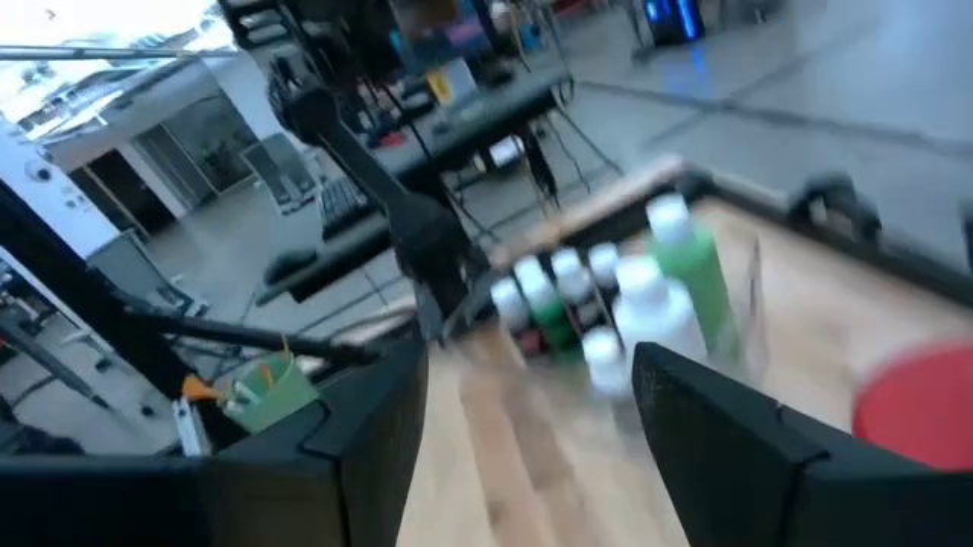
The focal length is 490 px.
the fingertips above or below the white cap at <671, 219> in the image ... below
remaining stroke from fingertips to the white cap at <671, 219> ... 24.2 centimeters
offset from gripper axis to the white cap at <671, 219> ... right by 11.8 centimeters; down by 2.9 centimeters
